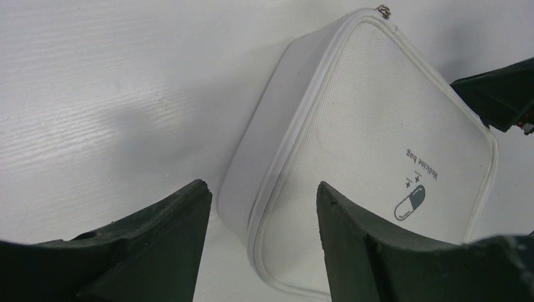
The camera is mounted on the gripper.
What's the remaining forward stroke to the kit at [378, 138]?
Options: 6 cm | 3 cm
6 cm
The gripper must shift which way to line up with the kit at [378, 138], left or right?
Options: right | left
right
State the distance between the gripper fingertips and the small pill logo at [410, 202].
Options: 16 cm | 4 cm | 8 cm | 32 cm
16 cm
